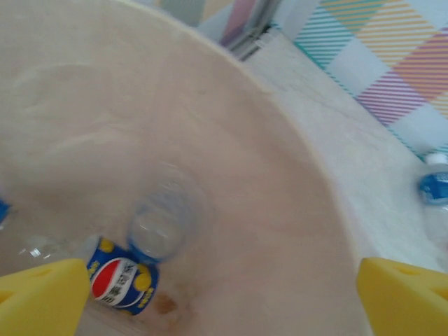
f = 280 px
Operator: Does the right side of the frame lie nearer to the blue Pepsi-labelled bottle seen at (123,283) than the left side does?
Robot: no
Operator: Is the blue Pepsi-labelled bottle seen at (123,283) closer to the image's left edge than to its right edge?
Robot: yes
